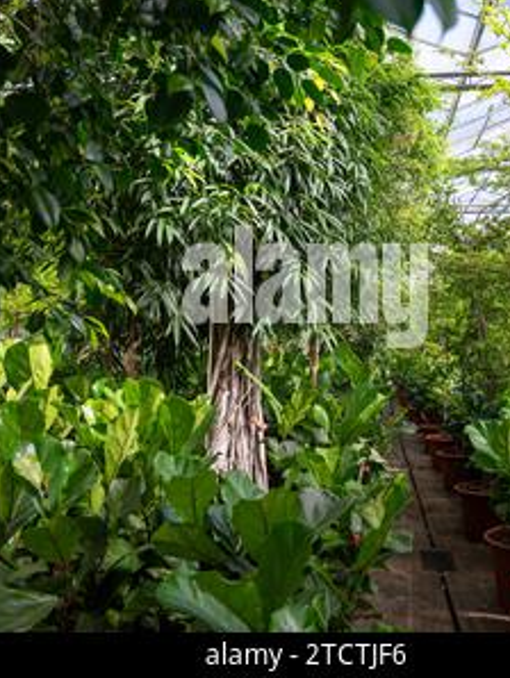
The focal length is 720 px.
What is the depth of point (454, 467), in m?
4.434
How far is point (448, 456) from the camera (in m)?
4.680
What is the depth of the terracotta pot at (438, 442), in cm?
513.3
